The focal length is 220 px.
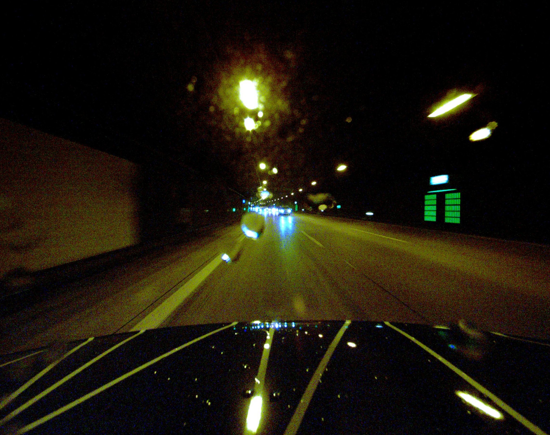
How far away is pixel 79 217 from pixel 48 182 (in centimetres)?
120

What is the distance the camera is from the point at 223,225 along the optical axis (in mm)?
21451

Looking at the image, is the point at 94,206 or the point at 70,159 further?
the point at 94,206

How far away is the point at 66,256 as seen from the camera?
580 centimetres

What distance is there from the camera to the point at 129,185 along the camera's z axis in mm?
8200

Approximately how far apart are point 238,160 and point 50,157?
11228mm

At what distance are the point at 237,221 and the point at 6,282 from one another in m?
23.8

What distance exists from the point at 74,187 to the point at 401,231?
14759 millimetres

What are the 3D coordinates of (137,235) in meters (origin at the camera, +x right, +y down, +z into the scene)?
(-5.50, 0.71, 8.81)

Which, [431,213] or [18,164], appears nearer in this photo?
[18,164]

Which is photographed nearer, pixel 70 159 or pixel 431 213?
pixel 70 159

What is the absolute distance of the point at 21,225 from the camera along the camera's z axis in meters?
4.74

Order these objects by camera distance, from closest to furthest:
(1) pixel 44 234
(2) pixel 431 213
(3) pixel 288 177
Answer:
(1) pixel 44 234
(2) pixel 431 213
(3) pixel 288 177

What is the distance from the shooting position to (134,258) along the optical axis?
7.46m

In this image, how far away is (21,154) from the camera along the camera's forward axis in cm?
469

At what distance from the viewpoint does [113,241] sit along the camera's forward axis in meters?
7.47

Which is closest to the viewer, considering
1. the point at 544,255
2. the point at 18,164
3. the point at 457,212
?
the point at 18,164

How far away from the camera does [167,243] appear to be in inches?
417

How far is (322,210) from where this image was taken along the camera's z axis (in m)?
44.2

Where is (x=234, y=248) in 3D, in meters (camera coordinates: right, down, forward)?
(-1.74, 1.33, 9.40)

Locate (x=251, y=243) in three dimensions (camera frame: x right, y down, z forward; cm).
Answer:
(-112, 125, 1060)

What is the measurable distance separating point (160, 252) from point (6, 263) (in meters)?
4.34

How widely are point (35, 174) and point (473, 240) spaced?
14.2 meters
